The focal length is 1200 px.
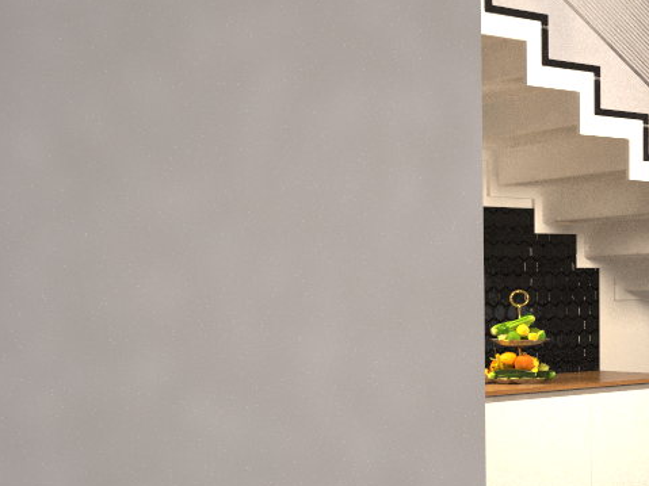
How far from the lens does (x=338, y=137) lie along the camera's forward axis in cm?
37

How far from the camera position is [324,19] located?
37 cm

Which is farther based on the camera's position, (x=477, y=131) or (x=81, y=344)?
(x=477, y=131)

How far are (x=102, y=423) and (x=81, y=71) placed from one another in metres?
0.09

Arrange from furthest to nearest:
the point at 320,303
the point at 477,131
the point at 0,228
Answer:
the point at 477,131 → the point at 320,303 → the point at 0,228

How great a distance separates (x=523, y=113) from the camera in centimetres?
526

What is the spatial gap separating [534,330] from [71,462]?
5234mm

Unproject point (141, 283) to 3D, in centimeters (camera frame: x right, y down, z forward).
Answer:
(-5, 1, 33)

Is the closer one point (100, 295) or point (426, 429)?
point (100, 295)

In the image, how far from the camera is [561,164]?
5.47m

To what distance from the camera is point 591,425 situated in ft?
17.4

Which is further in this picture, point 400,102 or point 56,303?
point 400,102

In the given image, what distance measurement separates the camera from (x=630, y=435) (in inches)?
214

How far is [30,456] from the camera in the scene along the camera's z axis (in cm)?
31

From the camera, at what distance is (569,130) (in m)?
5.18

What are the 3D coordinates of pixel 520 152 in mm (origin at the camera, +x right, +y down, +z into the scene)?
(923, -421, 5695)

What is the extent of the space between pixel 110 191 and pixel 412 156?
10 centimetres

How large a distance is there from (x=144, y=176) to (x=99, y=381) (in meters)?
0.06

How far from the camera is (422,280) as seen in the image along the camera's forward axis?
386 millimetres

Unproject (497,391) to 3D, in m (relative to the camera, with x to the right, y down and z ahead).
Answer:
(0.73, 0.62, 4.98)

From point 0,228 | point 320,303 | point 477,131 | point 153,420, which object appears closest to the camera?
point 0,228

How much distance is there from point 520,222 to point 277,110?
5633 mm

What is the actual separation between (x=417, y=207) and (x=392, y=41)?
52mm
